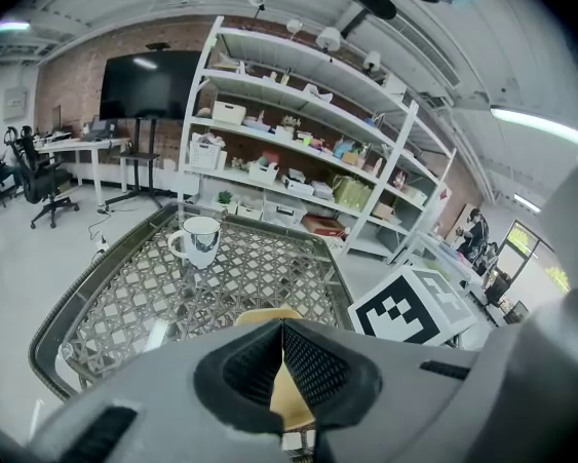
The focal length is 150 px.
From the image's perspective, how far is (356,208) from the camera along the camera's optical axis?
5.640 feet

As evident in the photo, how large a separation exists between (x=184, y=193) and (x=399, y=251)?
3.220 m

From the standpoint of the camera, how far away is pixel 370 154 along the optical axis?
1.922m

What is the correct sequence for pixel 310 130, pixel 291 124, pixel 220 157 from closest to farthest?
1. pixel 220 157
2. pixel 291 124
3. pixel 310 130

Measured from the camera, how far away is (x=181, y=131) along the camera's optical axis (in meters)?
1.487

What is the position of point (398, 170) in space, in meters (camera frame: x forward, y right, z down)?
(2.091, 1.713, -0.964)

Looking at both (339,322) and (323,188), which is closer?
(339,322)

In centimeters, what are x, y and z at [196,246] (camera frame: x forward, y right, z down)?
(26.2, -17.4, 2.7)

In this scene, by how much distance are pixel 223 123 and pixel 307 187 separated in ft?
3.021

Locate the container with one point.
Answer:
(268,315)

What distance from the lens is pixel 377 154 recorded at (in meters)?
1.927

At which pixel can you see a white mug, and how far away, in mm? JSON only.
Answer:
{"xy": [197, 240], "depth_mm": 256}

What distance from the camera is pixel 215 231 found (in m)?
0.277

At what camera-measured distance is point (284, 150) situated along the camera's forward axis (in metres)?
1.822

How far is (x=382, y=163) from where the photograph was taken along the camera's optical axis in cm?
194.8

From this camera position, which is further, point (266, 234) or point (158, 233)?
point (266, 234)

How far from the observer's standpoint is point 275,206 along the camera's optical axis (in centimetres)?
141.9

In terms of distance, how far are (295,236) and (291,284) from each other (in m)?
0.241

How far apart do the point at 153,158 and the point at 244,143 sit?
3.384 feet
